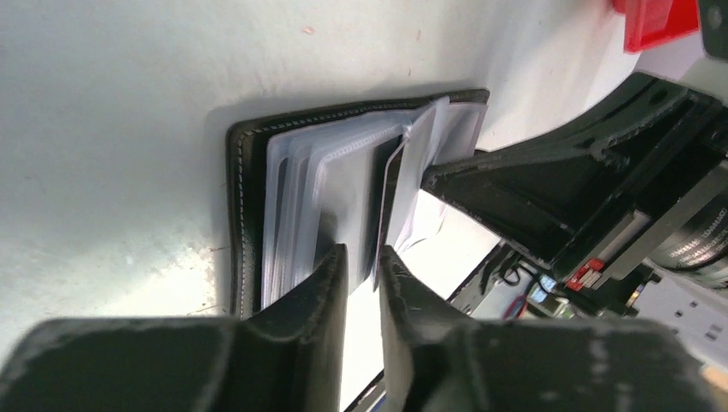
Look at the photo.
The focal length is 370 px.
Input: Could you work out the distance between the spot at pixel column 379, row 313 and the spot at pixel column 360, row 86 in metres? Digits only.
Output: 0.19
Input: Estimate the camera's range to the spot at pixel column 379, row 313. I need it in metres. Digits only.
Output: 0.28
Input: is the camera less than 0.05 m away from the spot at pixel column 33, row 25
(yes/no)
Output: No
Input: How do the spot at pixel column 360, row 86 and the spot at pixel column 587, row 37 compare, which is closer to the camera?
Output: spot at pixel column 360, row 86
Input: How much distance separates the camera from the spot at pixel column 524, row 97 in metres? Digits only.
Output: 0.27
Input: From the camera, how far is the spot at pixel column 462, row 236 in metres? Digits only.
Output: 0.33
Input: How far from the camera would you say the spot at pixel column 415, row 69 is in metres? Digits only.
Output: 0.16
